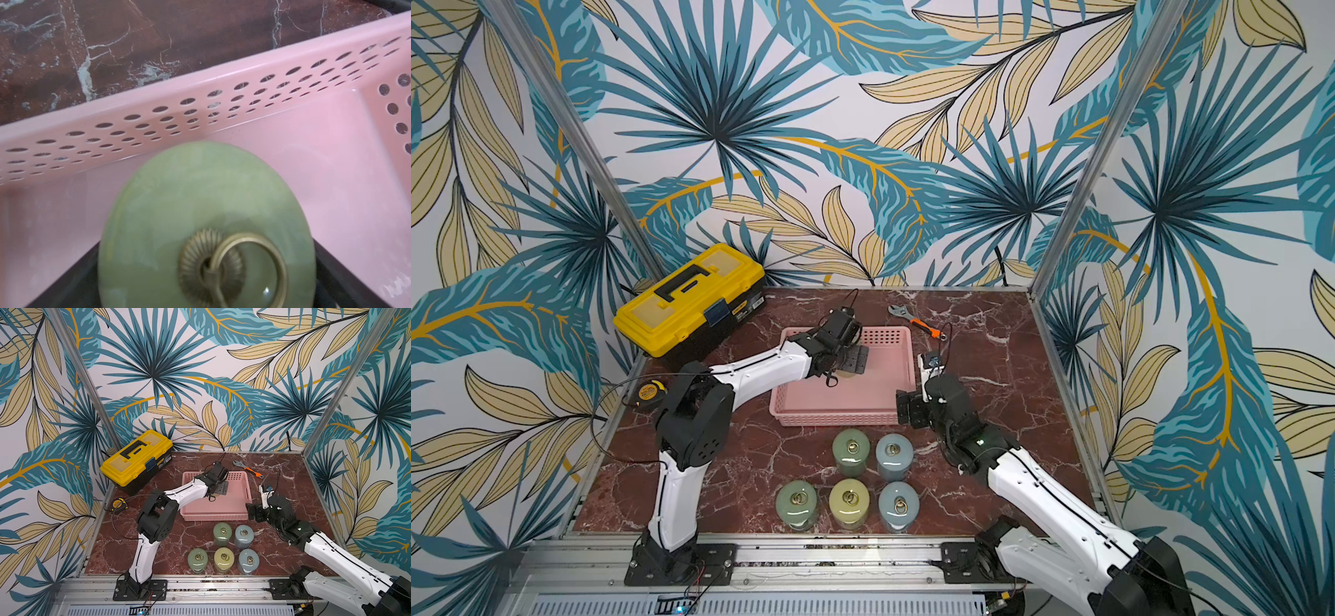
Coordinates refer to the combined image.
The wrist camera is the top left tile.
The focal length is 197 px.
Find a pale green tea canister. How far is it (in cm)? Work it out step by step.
Position in the image: (199, 199)
Edges: (106, 224), (307, 224)
Apparent size = 307 - 106 = 201 px
Actual size: about 7.5 cm
Depth = focal length * actual size / apparent size = 197 * 7.5 / 201 = 7.4 cm
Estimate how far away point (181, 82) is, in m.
0.090
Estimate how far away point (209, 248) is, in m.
0.062
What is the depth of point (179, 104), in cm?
10.4
